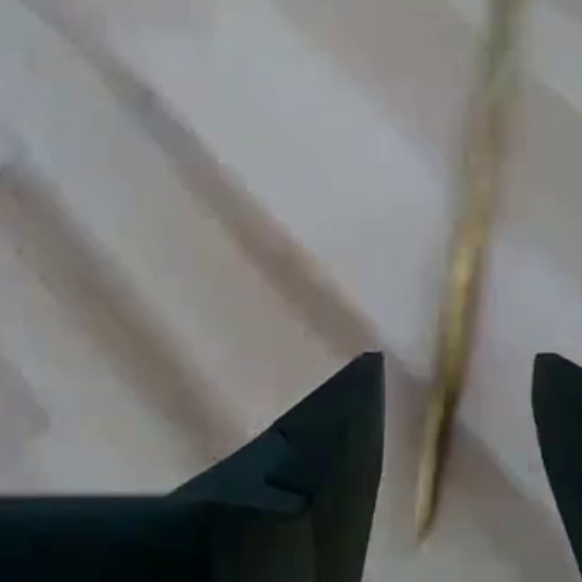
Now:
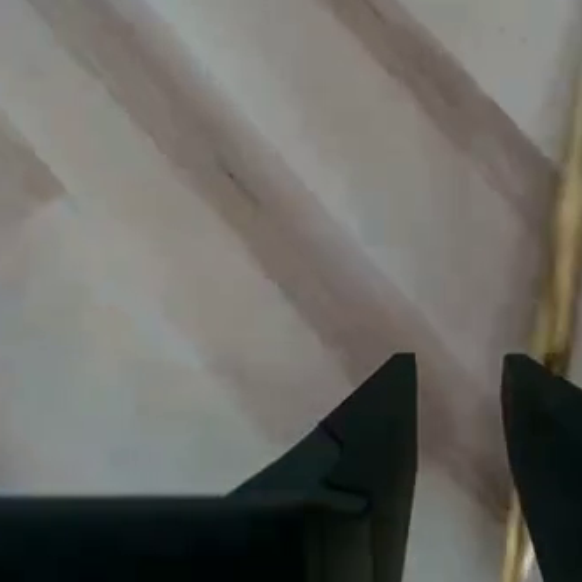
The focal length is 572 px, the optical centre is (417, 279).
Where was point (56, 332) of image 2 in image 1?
hidden
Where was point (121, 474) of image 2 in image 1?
out of view
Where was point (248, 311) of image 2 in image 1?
hidden
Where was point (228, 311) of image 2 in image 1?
hidden
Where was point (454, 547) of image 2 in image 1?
out of view
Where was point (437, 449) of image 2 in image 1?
out of view
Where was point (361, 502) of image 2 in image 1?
on the gripper
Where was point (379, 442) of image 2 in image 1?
on the gripper
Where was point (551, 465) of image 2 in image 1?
on the gripper
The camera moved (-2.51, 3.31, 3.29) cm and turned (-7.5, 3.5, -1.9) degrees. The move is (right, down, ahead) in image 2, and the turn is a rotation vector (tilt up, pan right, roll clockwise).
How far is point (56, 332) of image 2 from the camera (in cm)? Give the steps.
Same point in image 1: hidden, so can't triangulate
Estimated depth ≈ 12.8 cm
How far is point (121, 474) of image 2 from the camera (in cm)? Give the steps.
Same point in image 1: out of view, so can't triangulate
Estimated depth ≈ 12.4 cm
